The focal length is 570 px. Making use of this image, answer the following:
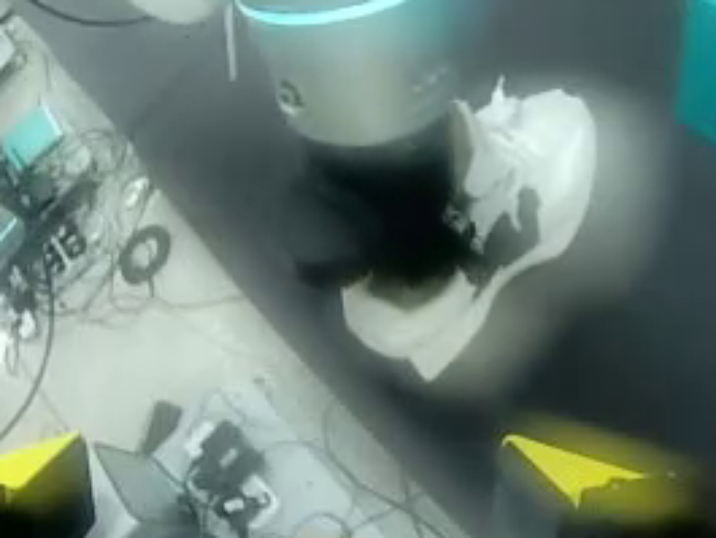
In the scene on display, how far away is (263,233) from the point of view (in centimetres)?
59.3

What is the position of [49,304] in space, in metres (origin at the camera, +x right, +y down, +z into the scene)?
(-1.073, 0.134, 1.792)

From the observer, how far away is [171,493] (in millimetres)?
1156

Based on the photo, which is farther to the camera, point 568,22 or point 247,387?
point 247,387

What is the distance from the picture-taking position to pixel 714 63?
0.380 meters

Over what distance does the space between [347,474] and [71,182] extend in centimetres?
148.7

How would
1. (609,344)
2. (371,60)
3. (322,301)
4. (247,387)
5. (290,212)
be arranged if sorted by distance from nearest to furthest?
(371,60), (290,212), (609,344), (322,301), (247,387)

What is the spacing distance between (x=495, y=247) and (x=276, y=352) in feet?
3.374

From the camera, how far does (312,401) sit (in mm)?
1288

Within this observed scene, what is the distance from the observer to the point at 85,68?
2.971ft

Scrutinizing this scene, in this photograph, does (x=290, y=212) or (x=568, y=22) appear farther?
(x=568, y=22)

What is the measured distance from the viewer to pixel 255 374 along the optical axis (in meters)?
1.390

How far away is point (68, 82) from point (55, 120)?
0.390 m

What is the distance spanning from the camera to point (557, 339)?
0.443 meters

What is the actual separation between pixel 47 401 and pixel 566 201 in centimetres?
171.7

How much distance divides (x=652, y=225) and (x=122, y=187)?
1.833 m

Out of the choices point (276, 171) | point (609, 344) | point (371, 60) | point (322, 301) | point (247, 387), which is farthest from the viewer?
point (247, 387)

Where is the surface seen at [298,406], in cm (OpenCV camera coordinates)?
(-13.3, 31.8, 128.4)

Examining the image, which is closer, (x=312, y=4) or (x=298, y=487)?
(x=312, y=4)

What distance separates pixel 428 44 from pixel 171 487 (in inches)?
47.28

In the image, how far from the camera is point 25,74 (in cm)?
271.2

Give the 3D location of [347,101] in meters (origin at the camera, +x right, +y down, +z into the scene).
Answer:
(-0.004, -0.073, 0.242)

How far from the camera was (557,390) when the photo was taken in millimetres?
426
